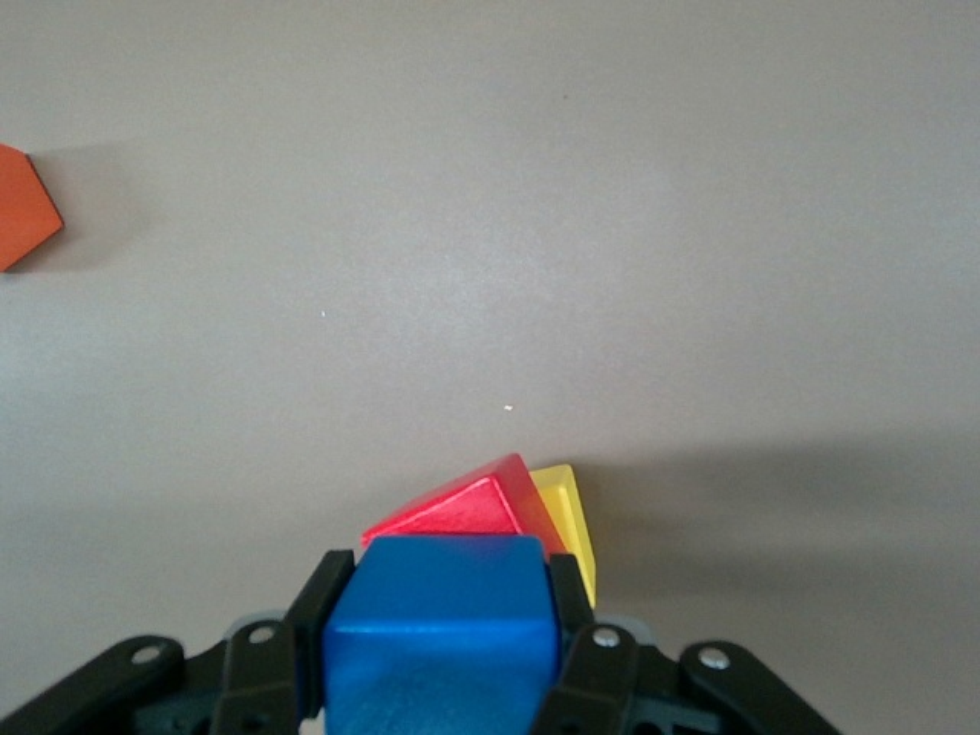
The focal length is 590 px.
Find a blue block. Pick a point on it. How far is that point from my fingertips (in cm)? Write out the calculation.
Where the fingertips would meet: at (454, 585), depth ≈ 16.4 cm
Blue block: at (440, 634), depth ≈ 12.1 cm
Ahead = object depth − fingertip depth = 12.1 − 16.4 = -4.3 cm
Right of the fingertips ≈ 0.0 cm
Down from the fingertips ≈ -0.6 cm
Total distance = √(ahead² + right² + down²) = √((-4.3)² + 0.0² + (-0.6)²) = 4.3 cm
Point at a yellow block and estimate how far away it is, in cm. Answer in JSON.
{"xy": [556, 486], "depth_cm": 22.1}
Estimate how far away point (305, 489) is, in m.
0.289
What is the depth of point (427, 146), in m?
0.277
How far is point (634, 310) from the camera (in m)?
0.261
